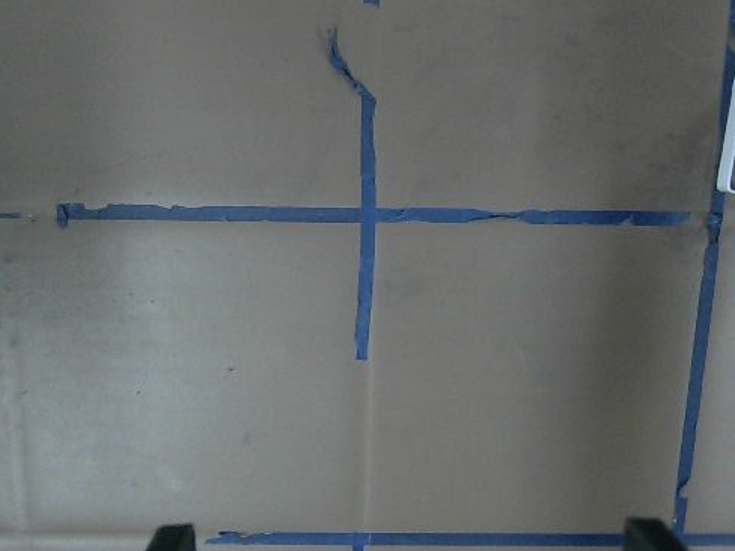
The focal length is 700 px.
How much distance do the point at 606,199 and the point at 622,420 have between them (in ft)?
0.526

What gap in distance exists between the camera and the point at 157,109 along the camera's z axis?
1.485 feet

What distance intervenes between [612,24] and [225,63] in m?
0.251

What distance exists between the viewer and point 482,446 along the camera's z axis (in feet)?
1.648

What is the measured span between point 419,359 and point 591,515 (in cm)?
17.7

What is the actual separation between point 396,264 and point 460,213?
0.055 m

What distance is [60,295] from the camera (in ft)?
1.551

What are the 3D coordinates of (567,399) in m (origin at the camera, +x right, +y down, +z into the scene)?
(0.142, 0.089, 0.498)

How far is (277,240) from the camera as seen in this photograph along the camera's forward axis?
1.544 ft

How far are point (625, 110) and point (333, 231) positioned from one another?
0.209 metres

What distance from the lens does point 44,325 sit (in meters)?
0.476

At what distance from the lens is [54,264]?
0.469m

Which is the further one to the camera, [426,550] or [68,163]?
[426,550]

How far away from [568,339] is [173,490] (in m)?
0.302

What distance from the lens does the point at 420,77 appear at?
45.4 centimetres

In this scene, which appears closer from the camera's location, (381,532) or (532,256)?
(532,256)

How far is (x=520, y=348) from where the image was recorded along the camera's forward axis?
490mm

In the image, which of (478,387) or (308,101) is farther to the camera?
(478,387)

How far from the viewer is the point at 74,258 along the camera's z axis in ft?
1.537

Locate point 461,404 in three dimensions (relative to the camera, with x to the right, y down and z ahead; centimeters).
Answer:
(6.7, 9.2, 49.6)

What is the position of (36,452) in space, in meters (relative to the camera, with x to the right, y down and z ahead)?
(-0.236, 0.126, 0.493)
